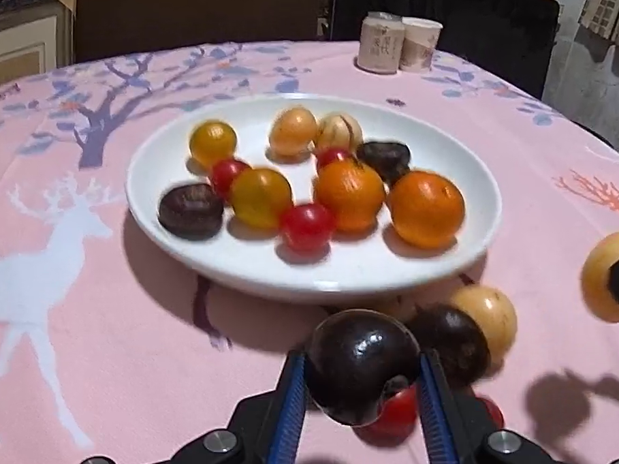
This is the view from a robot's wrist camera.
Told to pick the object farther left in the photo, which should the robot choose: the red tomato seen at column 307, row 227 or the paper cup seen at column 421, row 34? the red tomato
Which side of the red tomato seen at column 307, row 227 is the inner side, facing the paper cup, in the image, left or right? right
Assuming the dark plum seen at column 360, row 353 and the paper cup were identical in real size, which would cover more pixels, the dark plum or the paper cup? the dark plum
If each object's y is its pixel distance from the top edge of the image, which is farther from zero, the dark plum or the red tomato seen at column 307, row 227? the dark plum
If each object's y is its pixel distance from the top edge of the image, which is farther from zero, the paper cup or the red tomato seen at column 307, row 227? the red tomato
